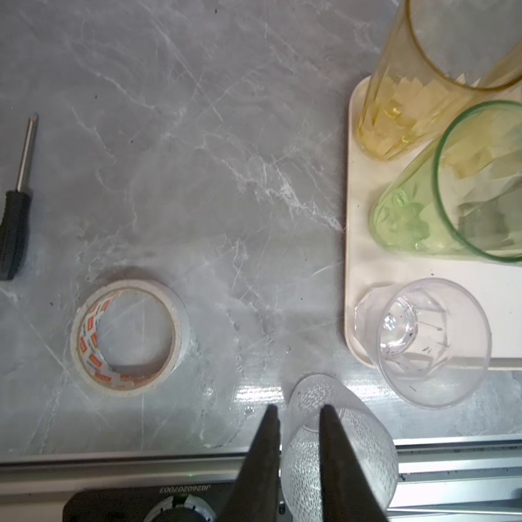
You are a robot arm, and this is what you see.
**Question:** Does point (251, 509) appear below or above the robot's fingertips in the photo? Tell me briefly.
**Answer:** Point (251, 509) appears below the robot's fingertips in the photo.

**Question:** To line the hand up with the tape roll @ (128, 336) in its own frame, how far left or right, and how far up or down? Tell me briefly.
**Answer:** Shift 15.7cm to the left and 9.7cm down.

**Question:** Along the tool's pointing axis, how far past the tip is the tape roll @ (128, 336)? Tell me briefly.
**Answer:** Close to 15.2cm.

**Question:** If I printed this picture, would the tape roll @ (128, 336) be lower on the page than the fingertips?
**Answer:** No.

